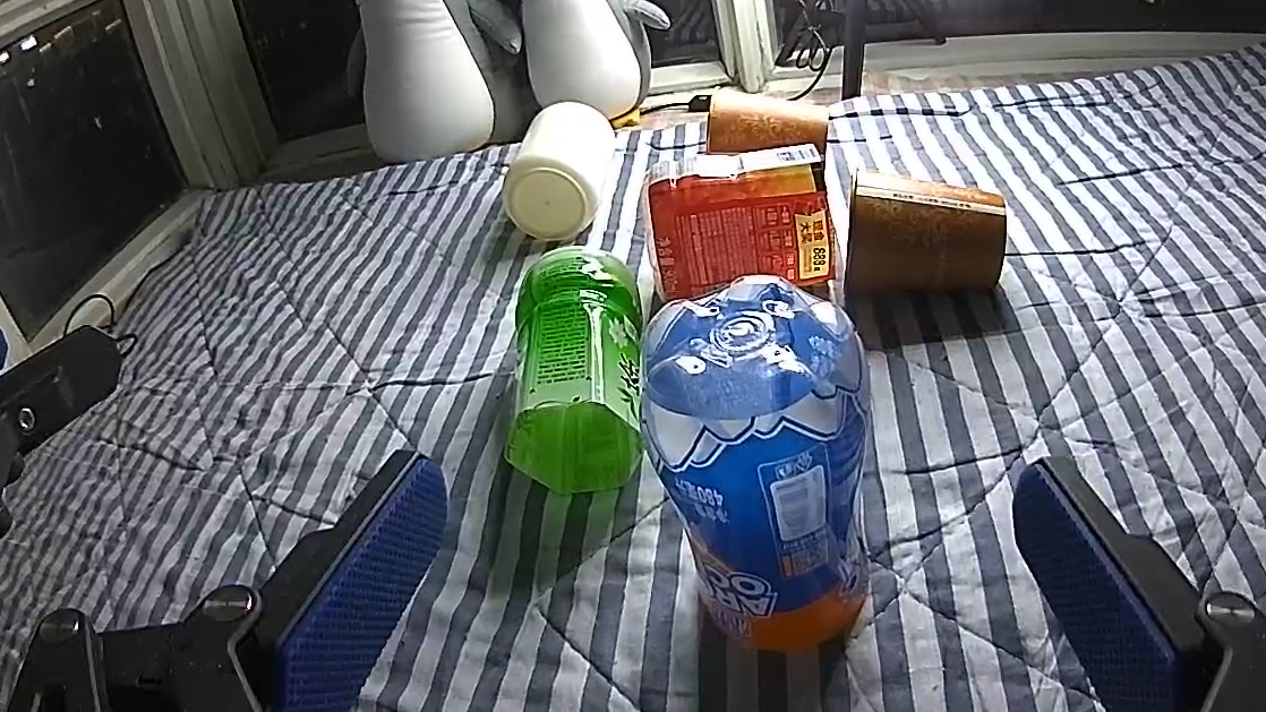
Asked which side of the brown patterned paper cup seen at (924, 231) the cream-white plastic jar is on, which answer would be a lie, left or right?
right
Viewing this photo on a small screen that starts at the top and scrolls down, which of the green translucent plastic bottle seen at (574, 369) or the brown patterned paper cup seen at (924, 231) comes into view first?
the brown patterned paper cup
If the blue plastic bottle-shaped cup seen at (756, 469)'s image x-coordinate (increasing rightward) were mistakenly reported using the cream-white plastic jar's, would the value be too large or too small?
too small
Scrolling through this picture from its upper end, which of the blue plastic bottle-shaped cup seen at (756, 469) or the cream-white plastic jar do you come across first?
the cream-white plastic jar
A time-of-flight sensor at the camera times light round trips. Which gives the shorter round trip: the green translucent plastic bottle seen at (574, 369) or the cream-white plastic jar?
the green translucent plastic bottle
